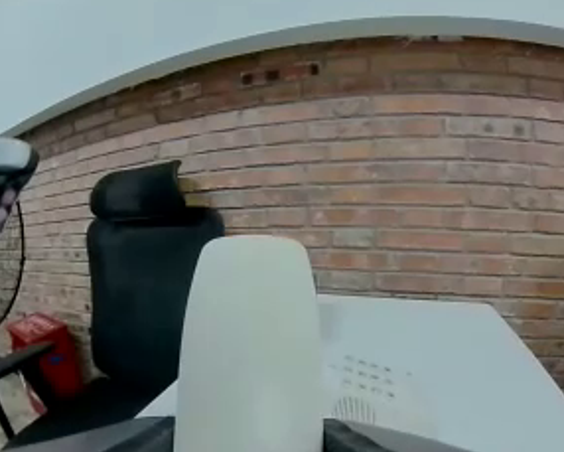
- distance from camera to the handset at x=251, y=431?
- Depth: 75 millimeters.
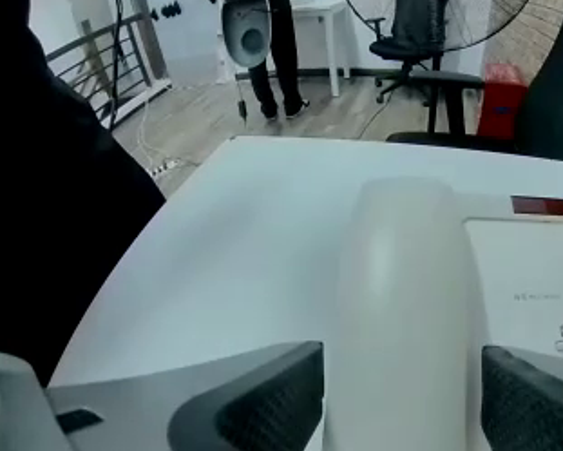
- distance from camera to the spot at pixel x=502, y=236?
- Depth: 113 millimeters.
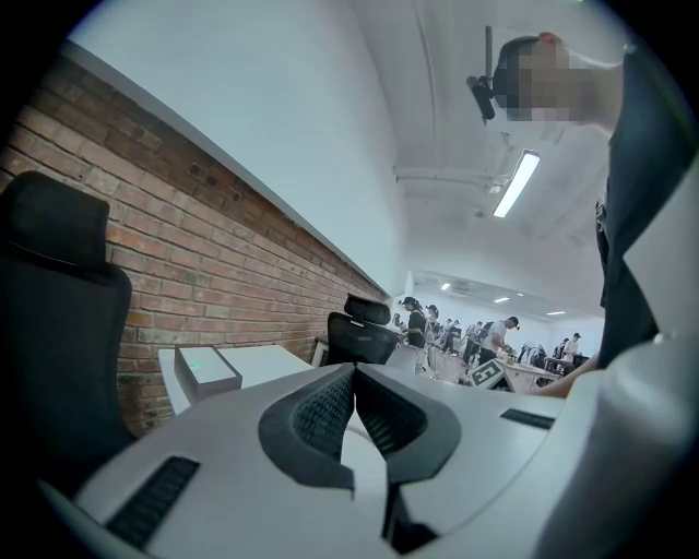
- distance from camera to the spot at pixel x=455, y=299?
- Depth: 4307 millimeters.
